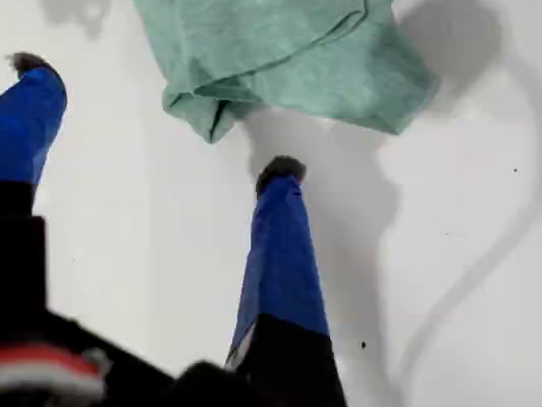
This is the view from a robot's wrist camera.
The picture puts pixel (213, 328) at a depth of 34.3 cm.
From the camera's viewpoint, the closer of pixel (61, 179) and pixel (489, 331) is pixel (489, 331).
Weighing pixel (117, 210) against pixel (509, 24) for camera distance, the nearer is pixel (509, 24).
The depth of pixel (442, 113) is 29.2 cm.
Pixel (100, 122) appears at a camera distance of 37.9 cm.
The actual distance between pixel (100, 122) and pixel (213, 328) is close to 17.7 cm.
